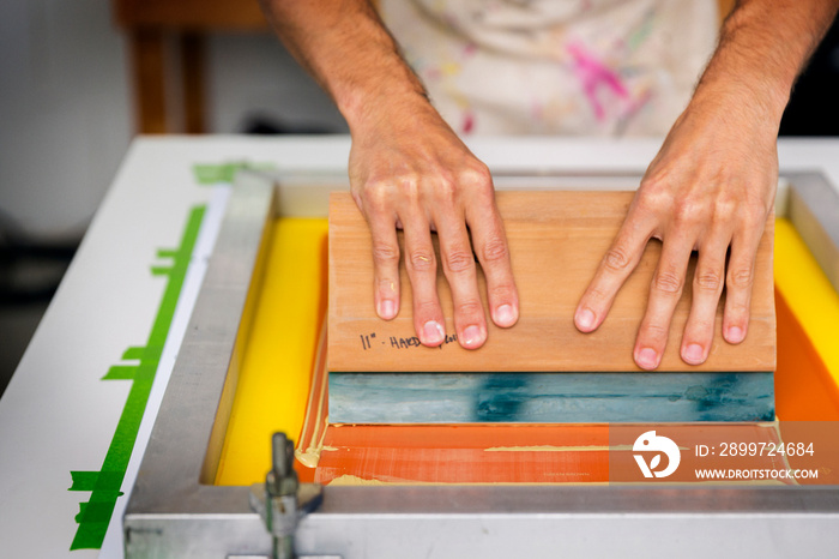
Distance of the wooden squeegee at (539, 331) from the lens? A rough figure will do.
Answer: 77 centimetres
How long is the wooden squeegee at (539, 331) from one end to the other? A rough figure will do.
Answer: 28 centimetres
